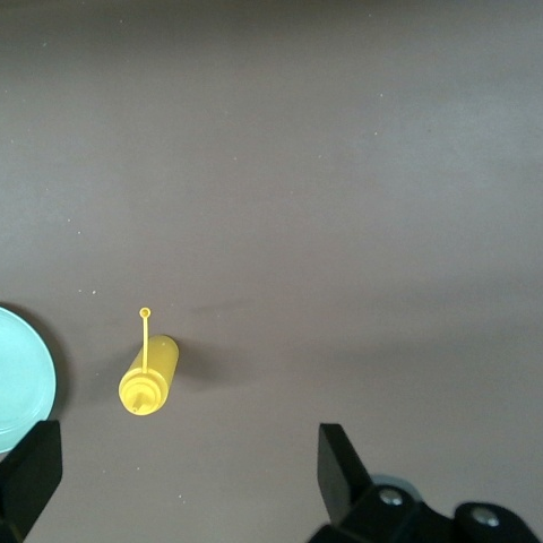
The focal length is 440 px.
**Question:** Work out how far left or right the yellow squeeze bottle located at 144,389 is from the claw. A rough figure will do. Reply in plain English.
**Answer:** My estimate is 61 mm to the left.

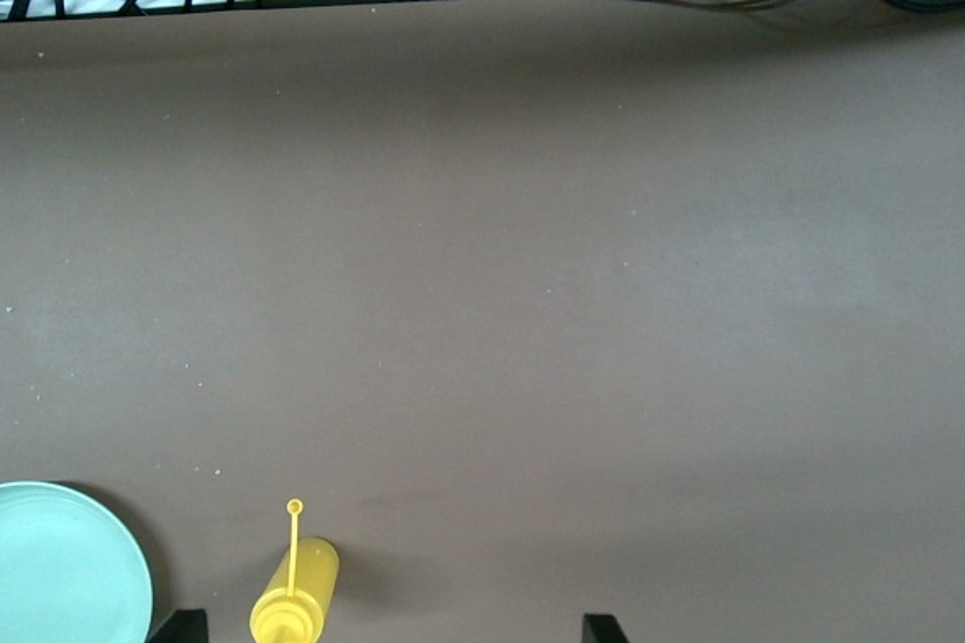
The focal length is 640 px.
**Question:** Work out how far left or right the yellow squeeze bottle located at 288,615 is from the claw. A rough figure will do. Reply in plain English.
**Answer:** My estimate is 87 mm to the left.

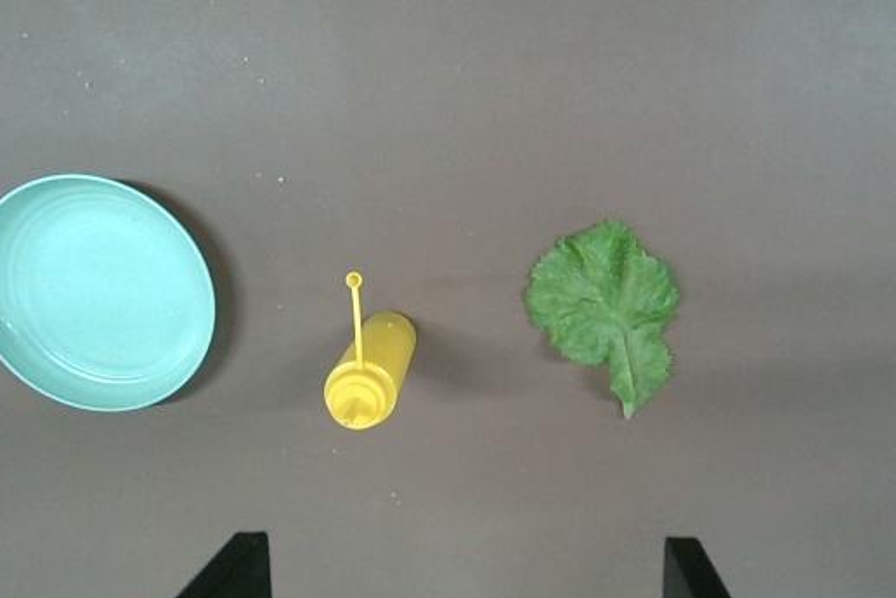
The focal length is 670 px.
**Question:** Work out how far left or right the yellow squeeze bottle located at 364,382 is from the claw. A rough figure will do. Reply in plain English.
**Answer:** My estimate is 85 mm to the left.

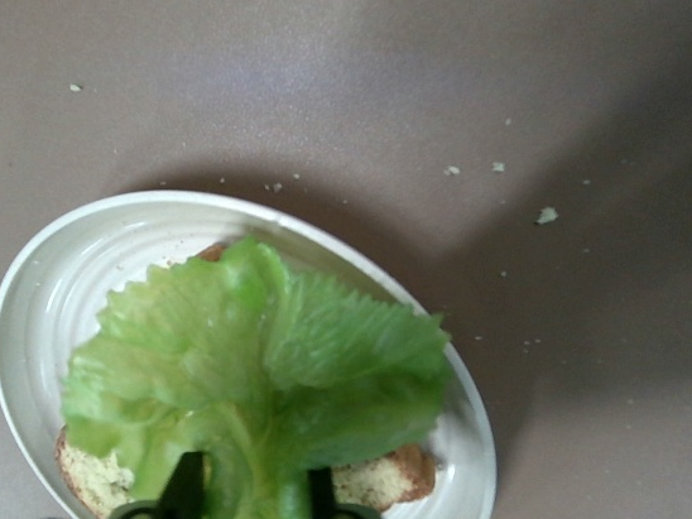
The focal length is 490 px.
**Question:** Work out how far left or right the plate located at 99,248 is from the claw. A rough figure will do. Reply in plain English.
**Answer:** My estimate is 56 mm to the left.

